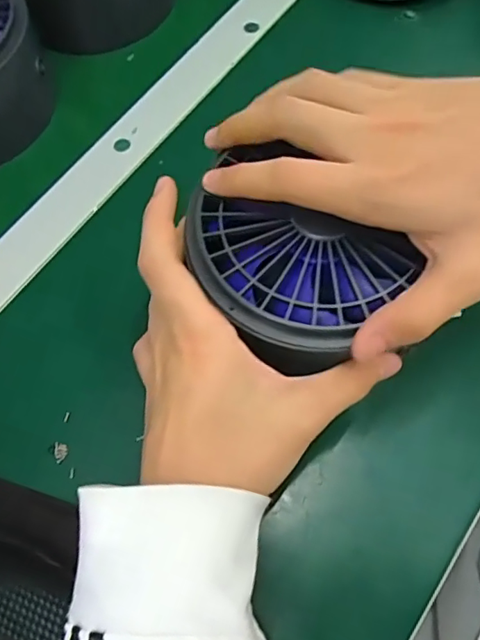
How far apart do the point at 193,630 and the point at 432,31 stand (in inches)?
18.13

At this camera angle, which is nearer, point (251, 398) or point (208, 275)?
point (251, 398)

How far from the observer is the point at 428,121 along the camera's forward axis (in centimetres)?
24.6

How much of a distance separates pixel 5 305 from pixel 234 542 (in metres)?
0.22

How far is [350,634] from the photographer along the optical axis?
25.9 centimetres

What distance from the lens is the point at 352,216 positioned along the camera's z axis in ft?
0.83

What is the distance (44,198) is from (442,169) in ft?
0.86

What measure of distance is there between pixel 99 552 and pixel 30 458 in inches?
3.84

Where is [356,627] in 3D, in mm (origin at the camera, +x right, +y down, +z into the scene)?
(59, 158, 262)

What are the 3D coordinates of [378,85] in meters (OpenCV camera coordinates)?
(0.063, -0.107, 0.266)

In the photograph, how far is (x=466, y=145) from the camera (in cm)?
23.8

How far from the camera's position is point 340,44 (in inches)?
18.14

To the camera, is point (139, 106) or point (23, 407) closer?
point (23, 407)

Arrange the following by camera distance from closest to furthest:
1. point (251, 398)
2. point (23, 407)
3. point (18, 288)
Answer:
1. point (251, 398)
2. point (23, 407)
3. point (18, 288)

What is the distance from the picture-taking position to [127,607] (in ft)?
0.64

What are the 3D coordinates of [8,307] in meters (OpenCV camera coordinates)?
(-0.153, -0.008, 0.336)

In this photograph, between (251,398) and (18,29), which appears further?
(18,29)

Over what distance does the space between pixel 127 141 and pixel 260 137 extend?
0.16 m

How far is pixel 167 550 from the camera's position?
205 millimetres

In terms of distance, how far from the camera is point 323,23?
462 mm

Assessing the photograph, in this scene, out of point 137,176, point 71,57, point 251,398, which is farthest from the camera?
point 71,57

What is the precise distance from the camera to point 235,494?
8.63 inches

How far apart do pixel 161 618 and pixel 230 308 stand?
142 mm
